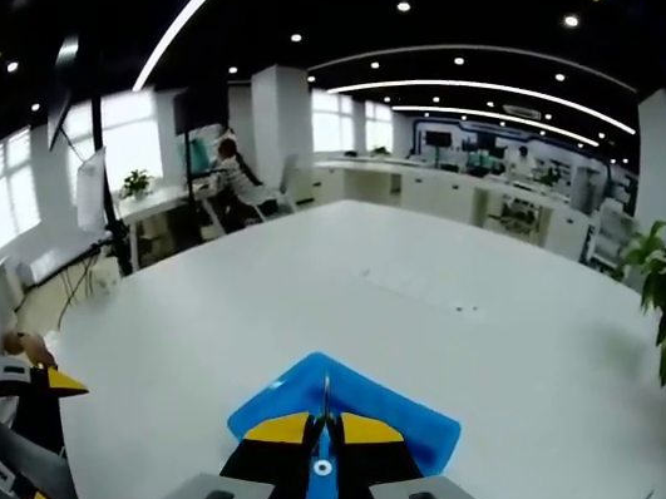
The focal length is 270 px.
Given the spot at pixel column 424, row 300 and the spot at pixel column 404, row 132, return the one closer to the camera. spot at pixel column 424, row 300
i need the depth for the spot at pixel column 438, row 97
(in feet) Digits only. 16.7
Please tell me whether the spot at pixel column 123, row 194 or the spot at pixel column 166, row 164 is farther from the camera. spot at pixel column 166, row 164
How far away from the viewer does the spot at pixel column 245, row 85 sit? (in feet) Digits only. 13.1
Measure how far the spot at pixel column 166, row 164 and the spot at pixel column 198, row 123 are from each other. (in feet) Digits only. 9.0
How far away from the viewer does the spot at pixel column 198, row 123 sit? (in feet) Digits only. 4.9
